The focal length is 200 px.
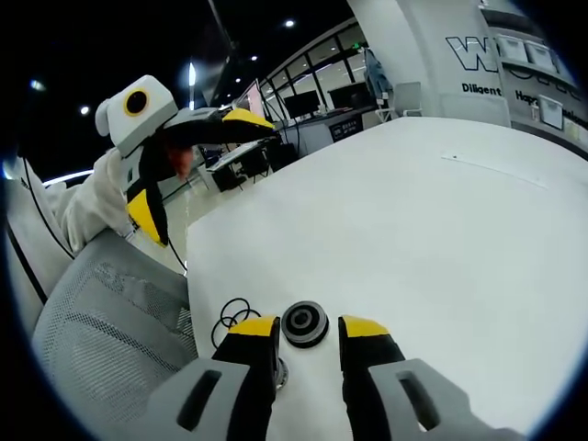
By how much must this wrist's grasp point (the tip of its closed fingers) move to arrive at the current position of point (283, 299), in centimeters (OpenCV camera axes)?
(-2.6, 1.9, 8.1)

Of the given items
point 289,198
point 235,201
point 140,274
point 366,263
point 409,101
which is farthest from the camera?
point 409,101

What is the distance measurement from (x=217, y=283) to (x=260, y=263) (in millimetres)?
76

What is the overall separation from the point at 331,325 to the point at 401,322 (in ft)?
0.208

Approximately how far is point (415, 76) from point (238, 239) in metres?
2.369

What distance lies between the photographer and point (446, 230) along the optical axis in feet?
0.639

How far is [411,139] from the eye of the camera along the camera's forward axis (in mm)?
511

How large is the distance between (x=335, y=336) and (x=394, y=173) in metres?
0.331

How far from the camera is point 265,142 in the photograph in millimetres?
668

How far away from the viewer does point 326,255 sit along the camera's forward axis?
0.239 meters

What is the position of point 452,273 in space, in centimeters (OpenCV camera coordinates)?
(14.9, 4.7, 14.9)

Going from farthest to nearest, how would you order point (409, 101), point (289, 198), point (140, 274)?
1. point (409, 101)
2. point (289, 198)
3. point (140, 274)

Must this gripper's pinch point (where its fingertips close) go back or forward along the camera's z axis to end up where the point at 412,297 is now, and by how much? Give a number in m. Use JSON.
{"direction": "forward", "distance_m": 0.026}

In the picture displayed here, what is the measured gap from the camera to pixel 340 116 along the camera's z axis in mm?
1917

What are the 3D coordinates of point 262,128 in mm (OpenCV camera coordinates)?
(-31, -75, 133)

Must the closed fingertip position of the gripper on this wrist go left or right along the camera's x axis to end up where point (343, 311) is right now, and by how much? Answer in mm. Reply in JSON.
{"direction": "right", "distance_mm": 33}

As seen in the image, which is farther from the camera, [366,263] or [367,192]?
[367,192]

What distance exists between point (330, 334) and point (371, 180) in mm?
300

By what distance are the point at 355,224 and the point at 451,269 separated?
0.487 ft

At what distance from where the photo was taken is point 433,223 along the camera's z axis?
0.212 m

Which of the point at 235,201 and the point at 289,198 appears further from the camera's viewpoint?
the point at 235,201

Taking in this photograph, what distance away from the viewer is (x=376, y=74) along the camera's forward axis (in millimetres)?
1641

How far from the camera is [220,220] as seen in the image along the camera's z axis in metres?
0.472

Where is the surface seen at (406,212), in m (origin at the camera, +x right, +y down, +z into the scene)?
(0.147, -0.019, 0.250)

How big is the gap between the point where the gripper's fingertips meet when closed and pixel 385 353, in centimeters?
7.6

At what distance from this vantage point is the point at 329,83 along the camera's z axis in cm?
320.1

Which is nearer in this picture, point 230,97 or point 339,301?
point 339,301
